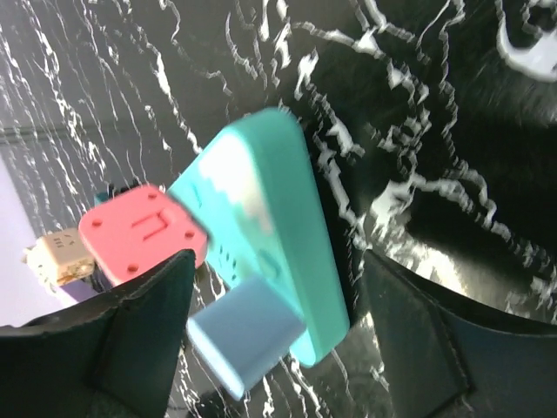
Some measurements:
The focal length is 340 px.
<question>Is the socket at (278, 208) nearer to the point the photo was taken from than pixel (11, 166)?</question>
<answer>yep</answer>
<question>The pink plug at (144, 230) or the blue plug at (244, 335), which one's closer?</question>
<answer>The blue plug is in front.</answer>
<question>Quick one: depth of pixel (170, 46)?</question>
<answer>I'd say 0.240 m.</answer>
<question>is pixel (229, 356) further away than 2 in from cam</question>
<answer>yep</answer>
